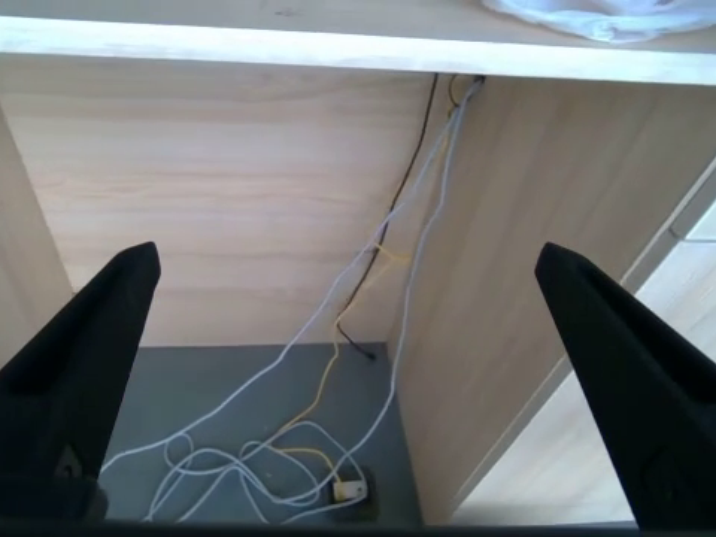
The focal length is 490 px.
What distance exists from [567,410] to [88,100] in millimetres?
816

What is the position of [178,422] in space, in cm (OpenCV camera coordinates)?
(-39.7, 34.5, 107.8)

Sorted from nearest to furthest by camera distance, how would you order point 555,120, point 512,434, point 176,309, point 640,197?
point 640,197
point 555,120
point 512,434
point 176,309

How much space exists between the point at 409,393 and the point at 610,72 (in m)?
0.893

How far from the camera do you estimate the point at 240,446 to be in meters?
1.063

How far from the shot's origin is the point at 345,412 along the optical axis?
1.141m

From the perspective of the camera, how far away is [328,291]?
1.138m

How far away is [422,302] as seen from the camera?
102.0 cm

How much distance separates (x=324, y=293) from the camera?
1139 millimetres

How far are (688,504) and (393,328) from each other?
1.142m

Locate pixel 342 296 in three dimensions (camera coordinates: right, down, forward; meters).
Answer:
(-0.035, 0.068, 1.153)

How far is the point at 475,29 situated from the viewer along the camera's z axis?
290 mm

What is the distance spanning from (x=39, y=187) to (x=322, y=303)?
0.616 m

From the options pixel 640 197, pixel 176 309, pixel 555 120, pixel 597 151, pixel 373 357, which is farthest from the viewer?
pixel 373 357

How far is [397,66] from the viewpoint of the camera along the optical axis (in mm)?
283

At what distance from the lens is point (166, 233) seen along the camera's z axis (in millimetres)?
956

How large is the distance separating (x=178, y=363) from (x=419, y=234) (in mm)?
643

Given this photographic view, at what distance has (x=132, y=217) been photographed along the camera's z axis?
91.6cm

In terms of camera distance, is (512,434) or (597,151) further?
(512,434)

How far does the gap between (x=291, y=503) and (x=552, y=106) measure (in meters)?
0.862

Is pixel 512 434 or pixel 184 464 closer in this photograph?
pixel 512 434

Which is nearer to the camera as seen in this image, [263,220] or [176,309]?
[263,220]

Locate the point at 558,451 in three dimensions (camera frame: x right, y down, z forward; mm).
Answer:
(288, 264, 741)
